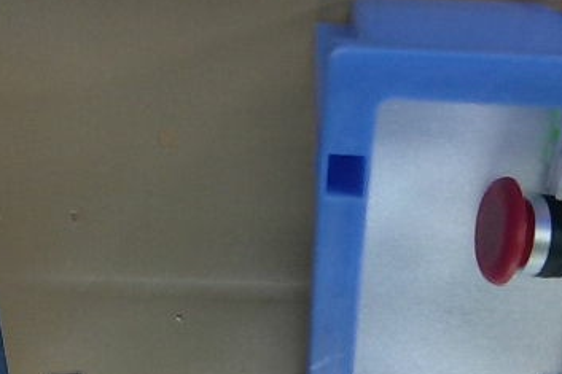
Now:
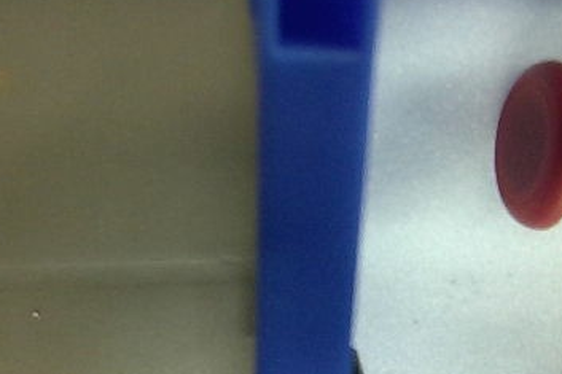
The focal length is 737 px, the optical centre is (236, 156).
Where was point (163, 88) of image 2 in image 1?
hidden
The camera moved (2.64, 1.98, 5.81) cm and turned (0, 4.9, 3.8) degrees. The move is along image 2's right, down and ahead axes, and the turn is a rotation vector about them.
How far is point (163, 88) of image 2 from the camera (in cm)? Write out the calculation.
Match in image 1: hidden, so can't triangulate
Estimated depth ≈ 25.6 cm
